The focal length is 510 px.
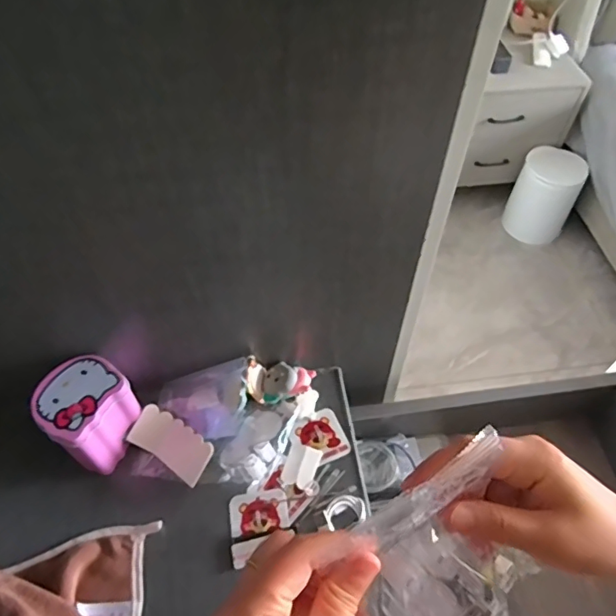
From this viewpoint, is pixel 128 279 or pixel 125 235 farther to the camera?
pixel 128 279

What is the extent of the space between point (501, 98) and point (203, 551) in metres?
1.320

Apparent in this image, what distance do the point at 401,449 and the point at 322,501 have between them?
171 mm

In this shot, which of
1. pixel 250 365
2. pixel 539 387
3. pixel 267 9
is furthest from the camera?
pixel 539 387

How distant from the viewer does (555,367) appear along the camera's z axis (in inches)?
53.17

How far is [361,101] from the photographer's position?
12.73 inches

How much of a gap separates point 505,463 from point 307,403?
30.2 cm

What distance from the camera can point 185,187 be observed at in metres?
0.358

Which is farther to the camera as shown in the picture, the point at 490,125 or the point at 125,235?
the point at 490,125

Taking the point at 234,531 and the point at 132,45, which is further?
the point at 234,531

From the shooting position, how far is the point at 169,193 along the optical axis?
358 millimetres

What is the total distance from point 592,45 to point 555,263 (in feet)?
1.981

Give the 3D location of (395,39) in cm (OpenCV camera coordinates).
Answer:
(5.1, -15.5, 29.4)

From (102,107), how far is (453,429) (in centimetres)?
55.6

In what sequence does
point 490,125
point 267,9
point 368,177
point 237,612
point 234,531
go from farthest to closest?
point 490,125, point 234,531, point 368,177, point 267,9, point 237,612

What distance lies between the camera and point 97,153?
0.329m

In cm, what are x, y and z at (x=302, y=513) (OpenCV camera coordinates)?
(-0.5, 19.9, 49.2)

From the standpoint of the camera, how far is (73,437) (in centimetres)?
44.6

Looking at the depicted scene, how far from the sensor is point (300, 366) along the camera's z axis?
57.5 centimetres

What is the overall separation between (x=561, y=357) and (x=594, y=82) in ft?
2.423

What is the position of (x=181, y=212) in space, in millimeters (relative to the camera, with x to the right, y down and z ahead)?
(-93, -70, 373)

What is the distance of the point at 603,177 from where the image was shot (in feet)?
4.438

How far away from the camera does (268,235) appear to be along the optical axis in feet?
1.338
